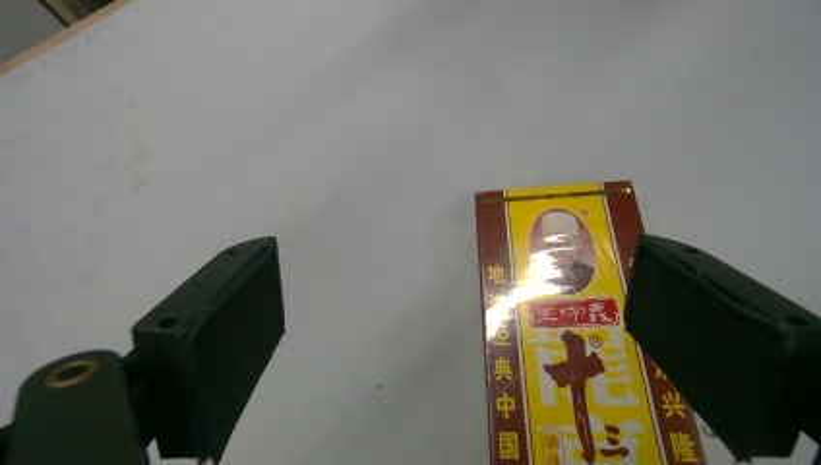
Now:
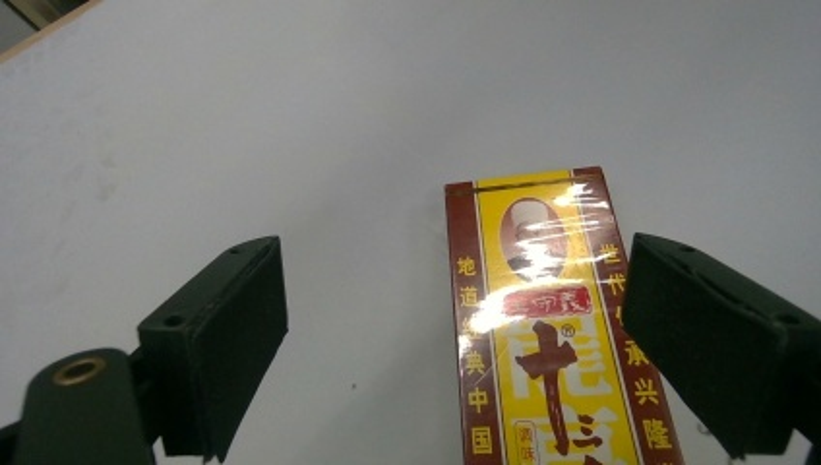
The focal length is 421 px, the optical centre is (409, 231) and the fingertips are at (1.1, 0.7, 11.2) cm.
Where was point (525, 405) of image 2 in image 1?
[552, 413]
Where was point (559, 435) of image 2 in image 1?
[586, 443]
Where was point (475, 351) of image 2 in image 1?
[503, 357]
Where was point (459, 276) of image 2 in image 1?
[489, 283]
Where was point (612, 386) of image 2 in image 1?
[640, 398]
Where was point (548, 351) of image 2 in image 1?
[576, 361]
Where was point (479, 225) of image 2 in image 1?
[508, 234]
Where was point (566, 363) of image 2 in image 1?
[593, 373]
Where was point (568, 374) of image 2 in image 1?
[595, 384]
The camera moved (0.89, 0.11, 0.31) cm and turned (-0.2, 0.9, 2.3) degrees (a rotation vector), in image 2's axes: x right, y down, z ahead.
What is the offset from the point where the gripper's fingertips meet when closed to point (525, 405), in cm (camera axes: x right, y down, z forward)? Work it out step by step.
In image 1: (552, 413)
Lens distortion: small
With the camera's turn undone = (552, 413) rotated by (0.2, -0.9, -2.3) degrees = (552, 405)
Parallax in x = 552 - 525 = 27 px
Pixels from centre = 552 - 409 = 143 px
Depth = (focal length · move right - pixels from centre · move ahead) / parallax = (421 · 0.89 - 143 · 0.31) / 27 = (374.69 - 44.33) / 27 = 330.36 / 27 = 12.2 cm
Right of the camera = (x - centre x) · depth / focal length = (525 - 409) · 12.2 / 421 = 3.4 cm
Down from the camera = (y - centre y) · depth / focal length = (405 - 231) · 12.2 / 421 = 5.0 cm
From the fingertips = (right, down, depth) - fingertips = (3.4, 5.0, 12.2) - (1.1, 0.7, 11.2) = (2.3, 4.3, 1.0) cm
Would the fingertips close on that exact spot? no
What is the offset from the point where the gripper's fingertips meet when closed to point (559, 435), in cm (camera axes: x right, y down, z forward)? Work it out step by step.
In image 1: (586, 443)
Lens distortion: small
With the camera's turn undone = (586, 443) rotated by (0.2, -0.9, -2.3) degrees = (586, 433)
Parallax in x = 586 - 559 = 27 px
Pixels from centre = 586 - 409 = 177 px
Depth = (focal length · move right - pixels from centre · move ahead) / parallax = (421 · 0.89 - 177 · 0.31) / 27 = (374.69 - 54.87) / 27 = 319.82 / 27 = 11.8 cm
Right of the camera = (x - centre x) · depth / focal length = (559 - 409) · 11.8 / 421 = 4.2 cm
Down from the camera = (y - centre y) · depth / focal length = (435 - 231) · 11.8 / 421 = 5.7 cm
From the fingertips = (right, down, depth) - fingertips = (4.2, 5.7, 11.8) - (1.1, 0.7, 11.2) = (3.1, 5.0, 0.6) cm
Would the fingertips close on that exact spot? no
